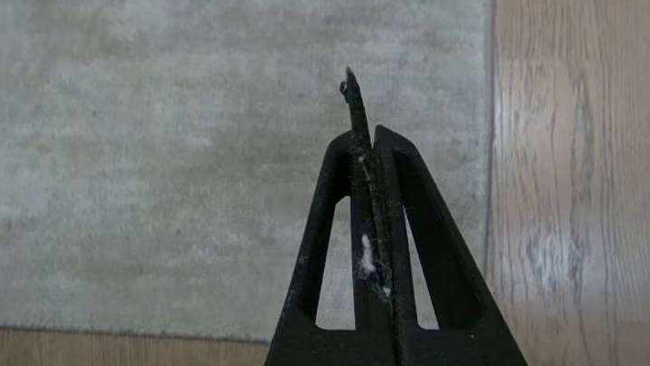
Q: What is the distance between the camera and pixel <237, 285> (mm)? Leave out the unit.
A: 638
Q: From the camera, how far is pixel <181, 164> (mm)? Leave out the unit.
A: 658
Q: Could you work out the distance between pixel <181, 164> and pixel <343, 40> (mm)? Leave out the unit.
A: 234
